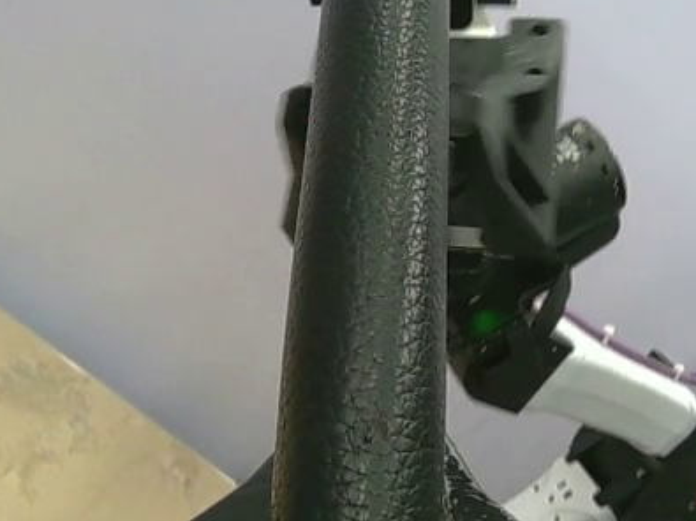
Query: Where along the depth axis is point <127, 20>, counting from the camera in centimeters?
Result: It's roughly 76 cm from the lens.
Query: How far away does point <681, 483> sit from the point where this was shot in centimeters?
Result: 51 cm.
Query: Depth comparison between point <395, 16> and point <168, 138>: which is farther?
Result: The farther one is point <168, 138>.
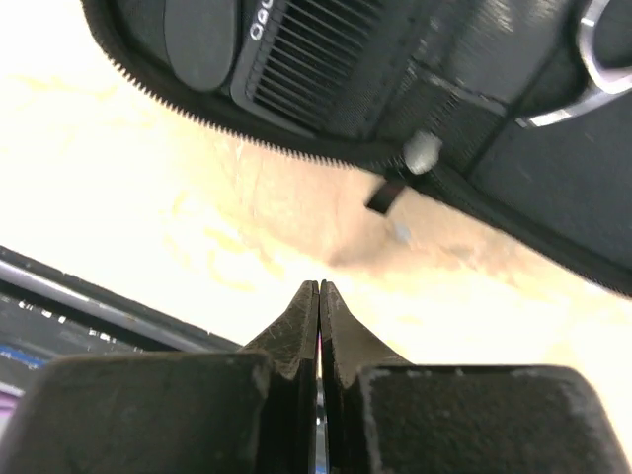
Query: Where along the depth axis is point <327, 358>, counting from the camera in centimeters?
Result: It's roughly 8 cm from the lens.
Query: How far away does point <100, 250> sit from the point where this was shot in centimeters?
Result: 18 cm.
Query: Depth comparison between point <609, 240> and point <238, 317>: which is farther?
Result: The farther one is point <238, 317>.
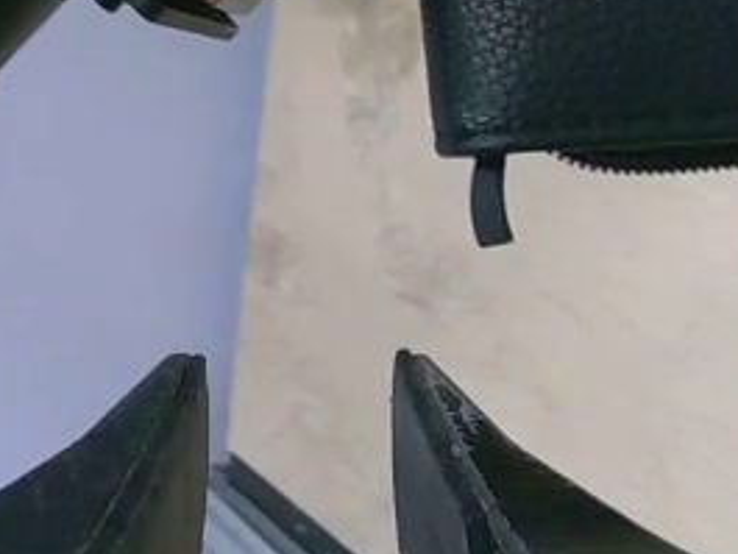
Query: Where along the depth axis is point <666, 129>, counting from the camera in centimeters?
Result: It's roughly 15 cm from the lens.
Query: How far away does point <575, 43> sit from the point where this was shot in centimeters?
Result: 15 cm.
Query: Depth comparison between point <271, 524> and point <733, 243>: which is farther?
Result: The farther one is point <271, 524>.
